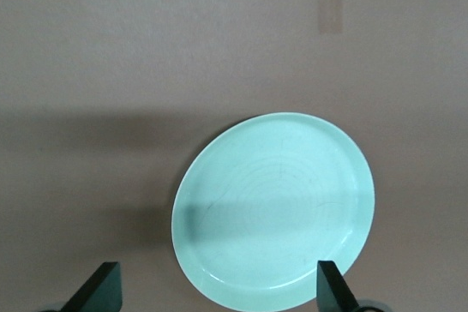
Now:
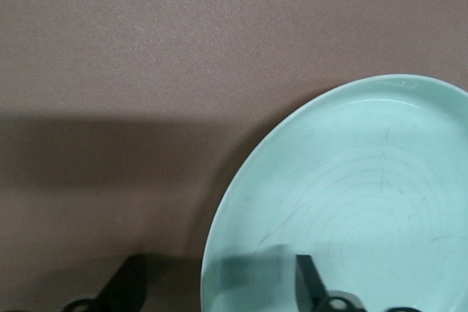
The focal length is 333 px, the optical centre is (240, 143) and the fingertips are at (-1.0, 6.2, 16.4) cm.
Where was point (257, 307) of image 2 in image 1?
[206, 240]
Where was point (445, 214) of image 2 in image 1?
[325, 189]
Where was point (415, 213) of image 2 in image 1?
[305, 189]
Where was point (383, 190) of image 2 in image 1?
[282, 176]
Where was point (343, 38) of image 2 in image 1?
[254, 88]
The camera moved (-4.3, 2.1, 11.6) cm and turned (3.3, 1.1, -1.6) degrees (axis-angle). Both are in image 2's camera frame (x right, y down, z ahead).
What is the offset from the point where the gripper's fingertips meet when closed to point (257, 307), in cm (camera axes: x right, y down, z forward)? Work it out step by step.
In image 1: (206, 240)
Lens distortion: small
Without the rotation = (206, 240) rotated by (-3.3, -1.1, 1.6) degrees = (196, 260)
Parallax in x = 196 - 257 = -61 px
Pixels from centre = 196 - 240 = -44 px
Depth = (focal length * move right - pixels from centre * move ahead) / parallax = (333 * (-4.3) - (-44) * 11.6) / (-61) = (-1431.9 - (-510.4)) / (-61) = -921.5 / (-61) = 15.1 cm
Right of the camera = (x - centre x) * depth / focal length = (257 - 240) * 15.1 / 333 = 0.8 cm
Down from the camera = (y - centre y) * depth / focal length = (307 - 143) * 15.1 / 333 = 7.4 cm
Offset = (right, down, depth) - fingertips = (0.8, 7.4, 15.1) - (-1.0, 6.2, 16.4) = (1.8, 1.2, -1.3) cm
Between the fingers? maybe
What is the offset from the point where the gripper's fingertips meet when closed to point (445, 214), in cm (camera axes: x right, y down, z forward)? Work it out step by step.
In image 1: (325, 189)
Lens distortion: small
Without the rotation = (325, 189) rotated by (-3.3, -1.1, 1.6) degrees = (317, 211)
Parallax in x = 317 - 445 = -128 px
Pixels from centre = 317 - 240 = 77 px
Depth = (focal length * move right - pixels from centre * move ahead) / parallax = (333 * (-4.3) - 77 * 11.6) / (-128) = (-1431.9 - 893.2) / (-128) = -2325.1 / (-128) = 18.2 cm
Right of the camera: about 11.4 cm
Down from the camera: about 3.9 cm
Offset = (right, down, depth) - fingertips = (11.4, 3.9, 18.2) - (-1.0, 6.2, 16.4) = (12.4, -2.3, 1.8) cm
Between the fingers? no
